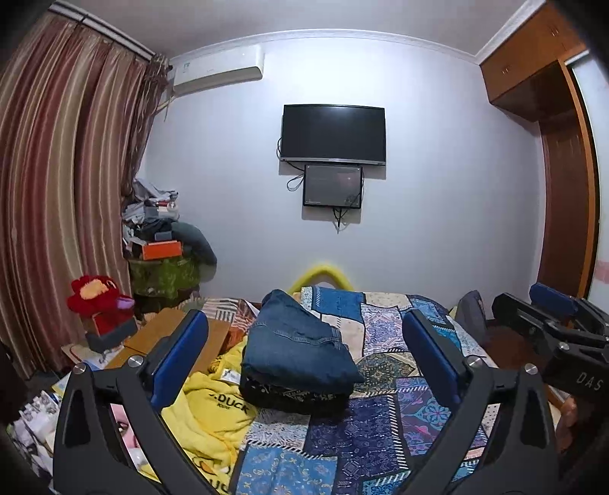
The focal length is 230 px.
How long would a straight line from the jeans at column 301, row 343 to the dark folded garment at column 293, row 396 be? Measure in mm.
Roughly 126 millimeters
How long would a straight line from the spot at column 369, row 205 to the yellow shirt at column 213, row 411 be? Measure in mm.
Roughly 1504 millimeters
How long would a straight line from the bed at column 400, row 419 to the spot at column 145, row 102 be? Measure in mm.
Roughly 2510 millimeters
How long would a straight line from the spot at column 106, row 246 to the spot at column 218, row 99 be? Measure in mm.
Roughly 1443 millimeters
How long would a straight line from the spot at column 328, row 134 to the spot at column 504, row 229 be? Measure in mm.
Roughly 1658 millimeters
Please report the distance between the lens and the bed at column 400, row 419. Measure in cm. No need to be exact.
Roughly 36 centimeters
